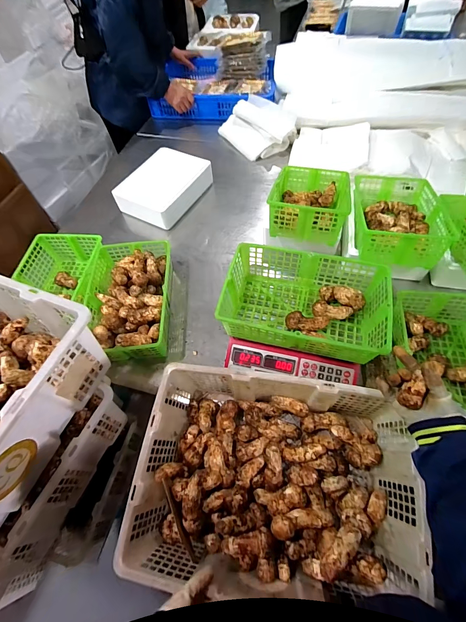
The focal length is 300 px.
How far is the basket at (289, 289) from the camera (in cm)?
68.9
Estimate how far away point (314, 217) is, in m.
0.883
